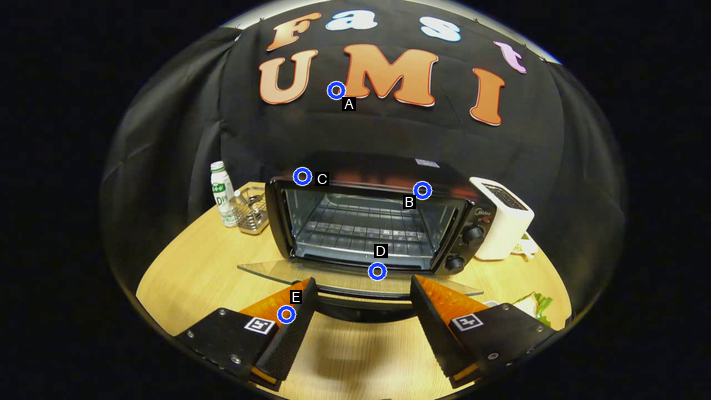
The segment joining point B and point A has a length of 0.593 m.
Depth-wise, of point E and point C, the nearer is point E.
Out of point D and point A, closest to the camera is point D.
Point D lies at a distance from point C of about 0.212 m.
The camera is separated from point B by 0.217 m.
